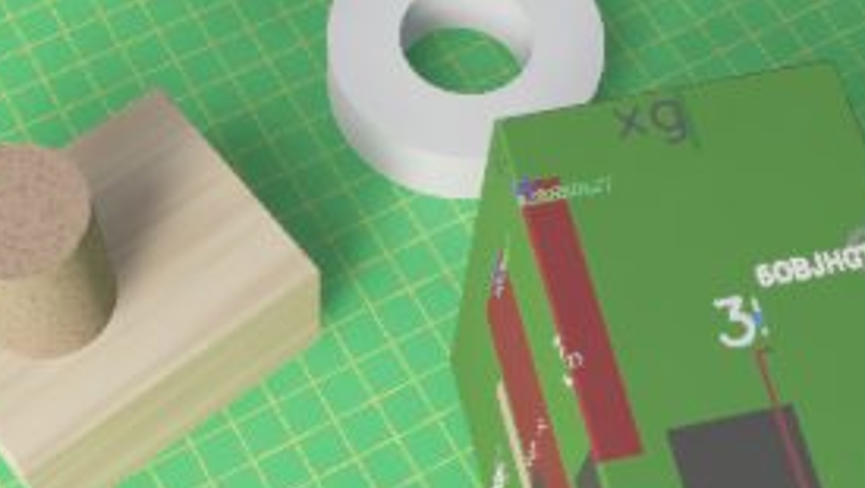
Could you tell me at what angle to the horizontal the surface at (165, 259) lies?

0 degrees

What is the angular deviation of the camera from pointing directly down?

27 degrees

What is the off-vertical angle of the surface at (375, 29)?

90 degrees

